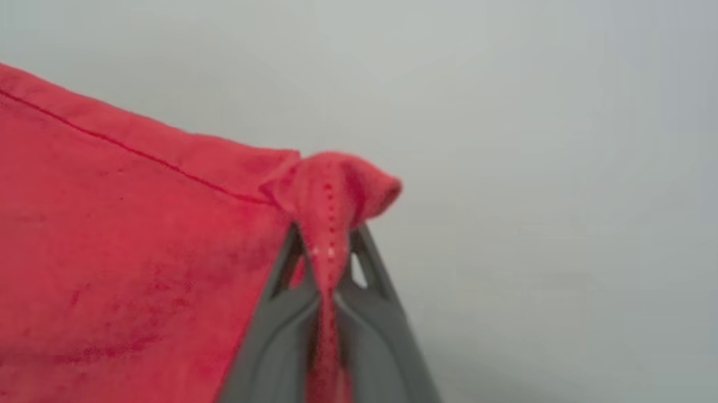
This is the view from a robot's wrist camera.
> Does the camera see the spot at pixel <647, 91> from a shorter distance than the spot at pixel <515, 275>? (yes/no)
yes
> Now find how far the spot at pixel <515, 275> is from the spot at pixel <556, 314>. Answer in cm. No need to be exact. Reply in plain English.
approx 6 cm
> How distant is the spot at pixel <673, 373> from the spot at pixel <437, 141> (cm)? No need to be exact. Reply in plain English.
Best guess: 32 cm.
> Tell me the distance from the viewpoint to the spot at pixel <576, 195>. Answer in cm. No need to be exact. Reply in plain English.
Its depth is about 45 cm.
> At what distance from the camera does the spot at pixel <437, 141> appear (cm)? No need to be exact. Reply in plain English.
The camera is 46 cm from the spot at pixel <437, 141>.
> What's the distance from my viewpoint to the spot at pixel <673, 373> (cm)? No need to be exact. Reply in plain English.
The depth is 50 cm.
